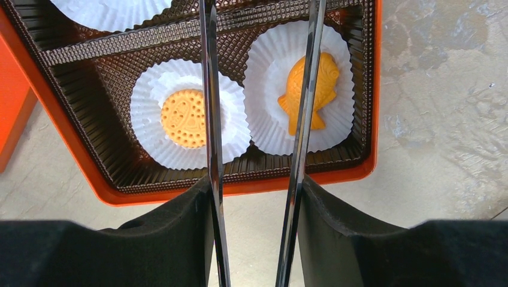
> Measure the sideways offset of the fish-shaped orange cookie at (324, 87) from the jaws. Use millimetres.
That's 46 millimetres right.
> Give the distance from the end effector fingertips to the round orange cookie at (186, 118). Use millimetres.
85 millimetres, roughly.
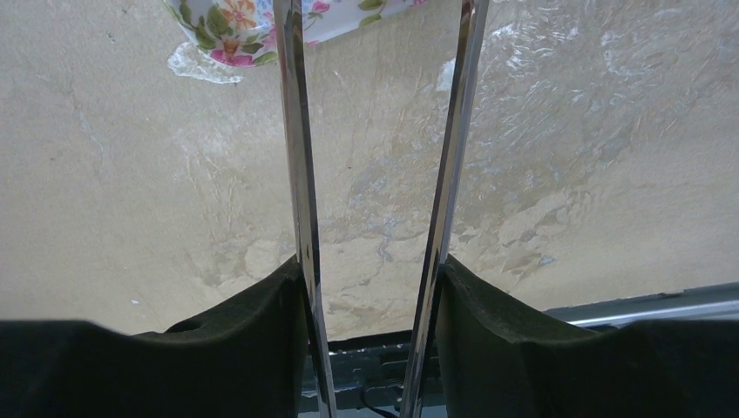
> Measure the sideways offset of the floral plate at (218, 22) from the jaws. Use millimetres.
That's 64 millimetres left.
